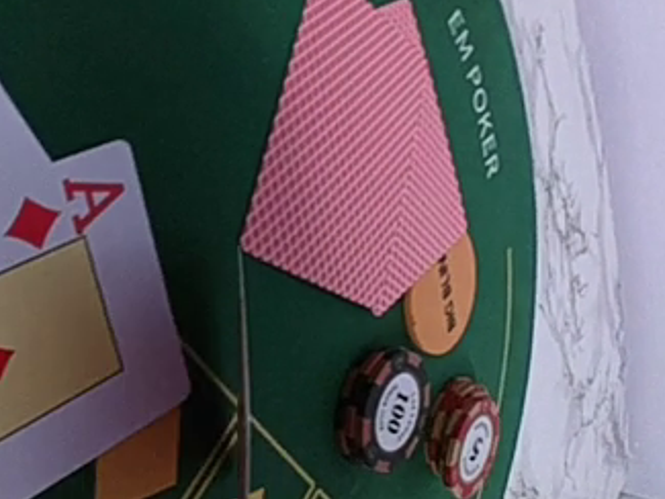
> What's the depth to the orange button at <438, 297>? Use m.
About 0.253 m.
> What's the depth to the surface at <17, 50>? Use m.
About 0.121 m.
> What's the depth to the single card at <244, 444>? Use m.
About 0.177 m.
